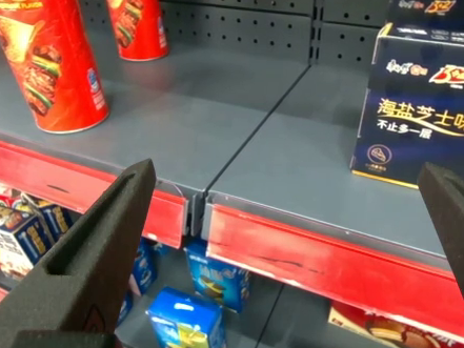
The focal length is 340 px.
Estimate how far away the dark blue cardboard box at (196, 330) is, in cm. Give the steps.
Physical size ~ 13.3 cm
Opposite edges: (148, 314), (226, 341)
Size in pixels = sqrt((226 - 148)**2 + (341 - 314)**2) = 83 px
Depth = focal length * physical size / size in pixels = 340 * 13.3 / 83 = 54.5 cm
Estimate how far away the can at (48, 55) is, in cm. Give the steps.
Physical size ~ 6.7 cm
Opposite edges: (11, 68), (87, 43)
Size in pixels = sqrt((87 - 11)**2 + (68 - 43)**2) = 80 px
Depth = focal length * physical size / size in pixels = 340 * 6.7 / 80 = 28.5 cm
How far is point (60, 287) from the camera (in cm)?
7.0
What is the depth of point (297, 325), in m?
0.620
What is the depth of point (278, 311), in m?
0.640
